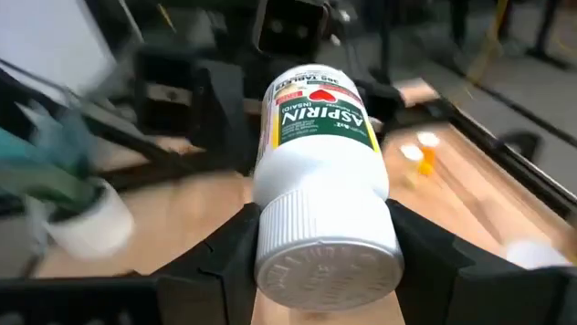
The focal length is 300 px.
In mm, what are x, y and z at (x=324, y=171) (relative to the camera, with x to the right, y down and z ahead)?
(11, 3, 90)

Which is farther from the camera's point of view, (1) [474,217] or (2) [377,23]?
(2) [377,23]

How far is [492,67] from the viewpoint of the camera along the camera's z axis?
248.4cm

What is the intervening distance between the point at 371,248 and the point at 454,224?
0.371 meters

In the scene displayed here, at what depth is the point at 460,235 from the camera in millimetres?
367

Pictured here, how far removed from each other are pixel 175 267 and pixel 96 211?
1.467ft

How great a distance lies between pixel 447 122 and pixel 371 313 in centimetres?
42.2

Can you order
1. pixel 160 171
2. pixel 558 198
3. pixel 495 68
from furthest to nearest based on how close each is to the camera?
pixel 495 68
pixel 160 171
pixel 558 198

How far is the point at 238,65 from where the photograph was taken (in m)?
0.180

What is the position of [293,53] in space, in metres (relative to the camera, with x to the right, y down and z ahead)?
(0.004, -0.081, 0.220)

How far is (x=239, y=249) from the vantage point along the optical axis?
0.072 meters

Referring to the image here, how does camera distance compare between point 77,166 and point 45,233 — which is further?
point 45,233

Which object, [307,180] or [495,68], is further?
[495,68]

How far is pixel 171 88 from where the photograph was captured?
0.612 ft

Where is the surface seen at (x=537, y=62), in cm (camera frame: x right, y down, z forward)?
(209.8, -84.4, 242.5)

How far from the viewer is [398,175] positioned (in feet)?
1.546

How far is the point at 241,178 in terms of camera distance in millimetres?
537

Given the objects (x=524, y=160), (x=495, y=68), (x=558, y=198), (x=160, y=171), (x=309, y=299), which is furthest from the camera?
(x=495, y=68)

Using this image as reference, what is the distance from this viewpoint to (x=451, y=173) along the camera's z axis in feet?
1.494

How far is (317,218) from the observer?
3.00 inches

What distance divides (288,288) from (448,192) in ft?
1.366
